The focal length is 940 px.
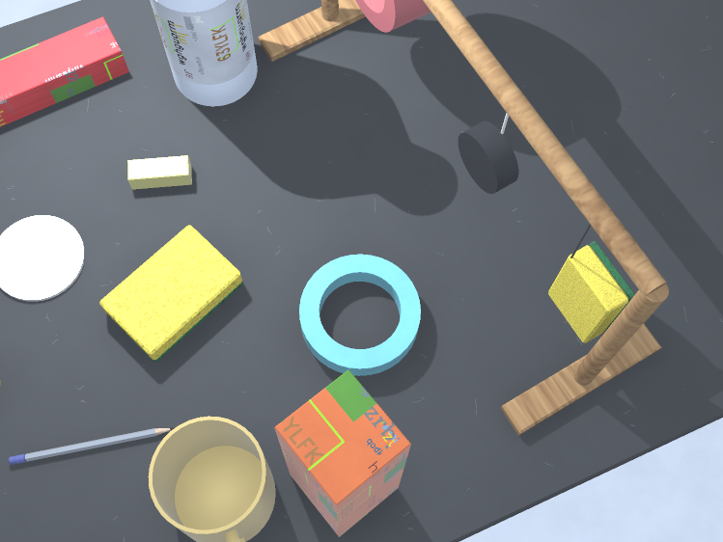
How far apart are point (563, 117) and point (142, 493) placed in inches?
21.99

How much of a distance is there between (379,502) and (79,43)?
0.55 m

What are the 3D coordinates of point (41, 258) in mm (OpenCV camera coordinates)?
(-309, -12, 911)

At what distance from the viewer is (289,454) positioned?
70.7cm

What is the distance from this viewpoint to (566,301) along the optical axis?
2.659ft

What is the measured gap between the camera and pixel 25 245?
3.005 ft

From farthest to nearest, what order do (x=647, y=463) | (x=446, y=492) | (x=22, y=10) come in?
(x=22, y=10), (x=647, y=463), (x=446, y=492)

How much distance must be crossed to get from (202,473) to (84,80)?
0.42 m

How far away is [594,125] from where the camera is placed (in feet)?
3.21

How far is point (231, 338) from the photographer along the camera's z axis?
0.89 meters

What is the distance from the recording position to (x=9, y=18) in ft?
6.14

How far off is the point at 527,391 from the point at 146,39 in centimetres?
54.5

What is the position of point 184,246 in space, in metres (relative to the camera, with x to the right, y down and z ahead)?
(-0.167, -0.023, 0.892)

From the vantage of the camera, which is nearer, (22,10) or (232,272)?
(232,272)

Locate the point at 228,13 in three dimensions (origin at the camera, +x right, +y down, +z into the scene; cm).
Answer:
(-12.1, -23.4, 86.0)

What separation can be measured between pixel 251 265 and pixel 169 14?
24.3 cm

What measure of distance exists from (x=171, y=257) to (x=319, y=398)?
28.3cm

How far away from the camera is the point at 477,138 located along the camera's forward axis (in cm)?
76.3

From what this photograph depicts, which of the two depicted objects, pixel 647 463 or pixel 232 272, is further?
pixel 647 463

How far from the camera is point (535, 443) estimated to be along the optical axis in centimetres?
85.4

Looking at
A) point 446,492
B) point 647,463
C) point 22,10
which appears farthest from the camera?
point 22,10

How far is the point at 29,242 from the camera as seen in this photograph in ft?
3.01

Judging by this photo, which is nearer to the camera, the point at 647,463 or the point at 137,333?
the point at 137,333
